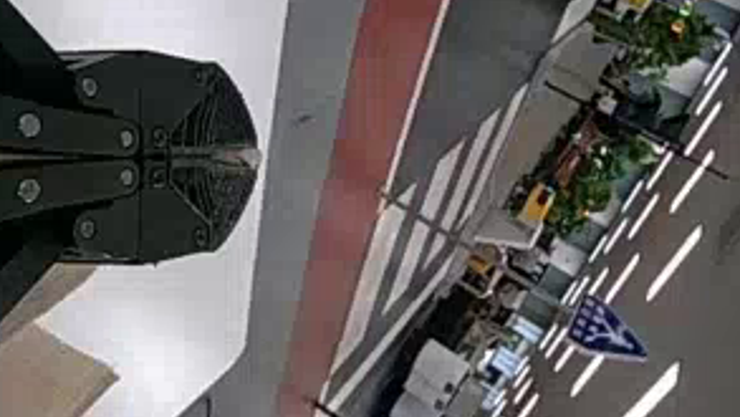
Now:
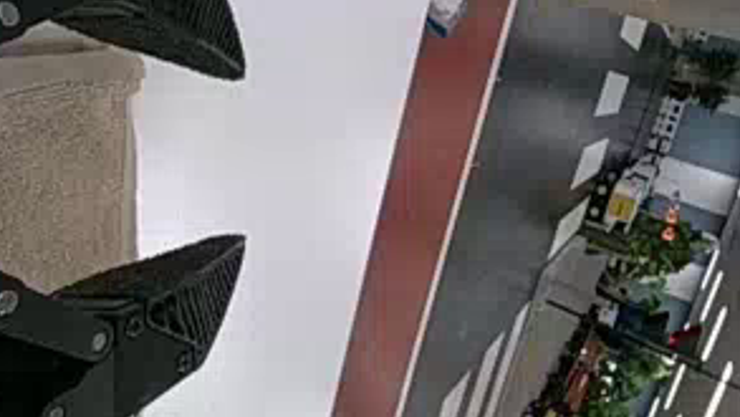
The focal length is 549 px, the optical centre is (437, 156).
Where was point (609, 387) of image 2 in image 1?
[598, 168]
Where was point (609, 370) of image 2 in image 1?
[601, 153]
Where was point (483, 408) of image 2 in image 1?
[476, 175]
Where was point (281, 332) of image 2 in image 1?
[209, 2]
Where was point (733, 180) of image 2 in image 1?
out of view
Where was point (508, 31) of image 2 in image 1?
out of view
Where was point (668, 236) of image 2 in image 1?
[677, 28]
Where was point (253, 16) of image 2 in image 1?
out of view
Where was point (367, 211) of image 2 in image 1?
out of view
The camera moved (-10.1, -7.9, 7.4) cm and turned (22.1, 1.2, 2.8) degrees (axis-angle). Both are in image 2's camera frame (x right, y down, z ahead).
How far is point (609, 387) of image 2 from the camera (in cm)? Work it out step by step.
Same point in image 1: (598, 168)
Lens distortion: small
Corrected for the turn = (598, 168) rotated by (-22.1, -1.2, -2.8) degrees = (605, 383)
Parallax in x = 605 - 609 = -4 px, too small to triangulate
Depth ≈ 1202.3 cm
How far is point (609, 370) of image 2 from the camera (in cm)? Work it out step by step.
Same point in image 1: (601, 153)
Lens distortion: small
Corrected for the turn = (601, 153) rotated by (-22.1, -1.2, -2.8) degrees = (605, 366)
Parallax in x = 605 - 609 = -4 px, too small to triangulate
Depth ≈ 1246.9 cm
